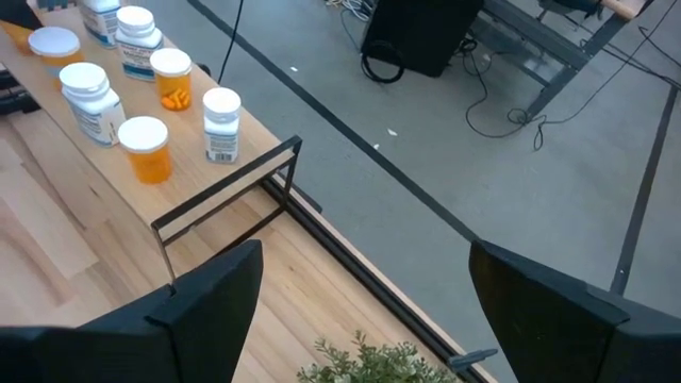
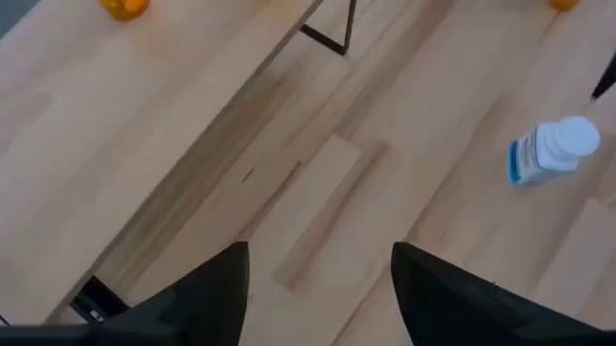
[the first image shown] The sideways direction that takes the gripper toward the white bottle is left.
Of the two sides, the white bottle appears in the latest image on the right.
